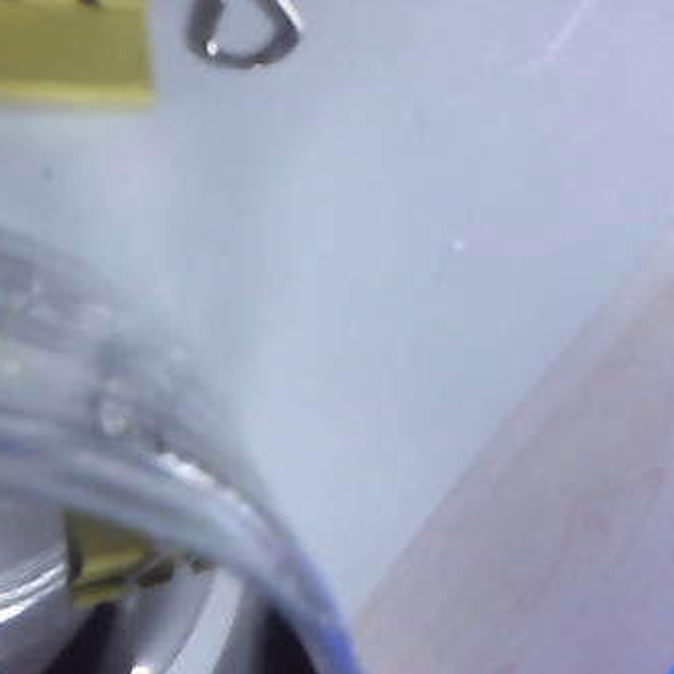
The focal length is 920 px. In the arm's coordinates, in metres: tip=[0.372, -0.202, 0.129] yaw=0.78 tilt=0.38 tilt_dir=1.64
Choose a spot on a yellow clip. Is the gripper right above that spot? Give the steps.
Yellow clip: at (110, 553)
Spot straight below the gripper: (147, 449)
Error right in the image ≈ -0.006 m
Error up in the image ≈ -0.014 m
Image right, in the arm's axes = (cos(yaw), sin(yaw)) = (cos(0.78), sin(0.78)) = (0.711, 0.703)
Image up, in the arm's axes = (-sin(yaw), cos(yaw)) = (-0.703, 0.711)
Move = error right * image right + error up * image up = -0.006 * (0.711, 0.703) + (-0.014) * (-0.703, 0.711) = (0.006, -0.014) m
Goal = tip + move = (0.372, -0.202) + (0.006, -0.014) = (0.378, -0.216) m
Distance to move = sqrt(0.006^2 + (-0.014)^2) = 0.015 m
Lined up (within 0.02 m)? 0.015 < 0.02, so yes
